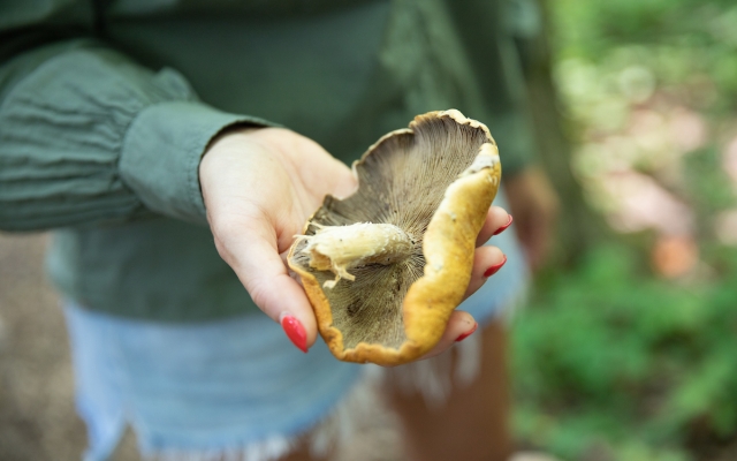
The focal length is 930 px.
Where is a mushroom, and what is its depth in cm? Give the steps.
Pixel: (401, 239)
Opposite edges: (339, 359), (463, 116)
Apparent span = √((463 − 339)² + (359 − 116)²) = 273 px
Physical span ≈ 12.0 cm
Distance = focal length × physical span / apparent span = 930 × 12.0 / 273 = 40.9 cm
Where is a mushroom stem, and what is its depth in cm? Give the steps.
Pixel: (355, 248)
Opposite edges: (301, 251), (413, 241)
Apparent span = √((413 − 301)² + (251 − 241)²) = 112 px
Physical span ≈ 5.0 cm
Distance = focal length × physical span / apparent span = 930 × 5.0 / 112 = 41.5 cm
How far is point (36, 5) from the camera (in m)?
0.450
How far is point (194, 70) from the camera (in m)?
0.504
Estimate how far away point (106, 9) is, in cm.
48.1
